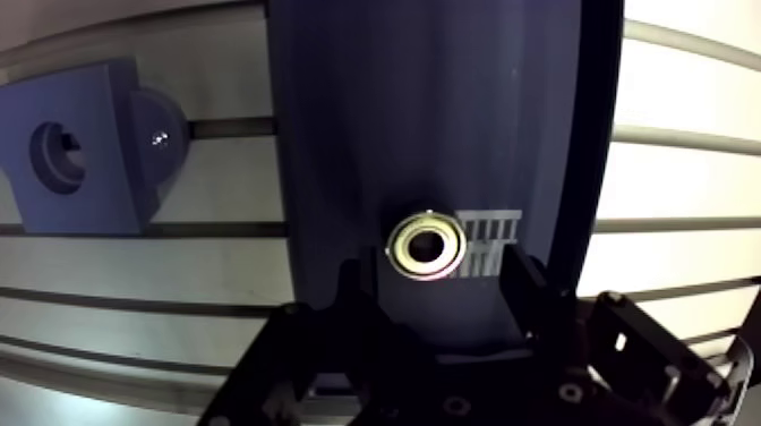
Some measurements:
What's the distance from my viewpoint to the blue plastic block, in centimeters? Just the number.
15.5
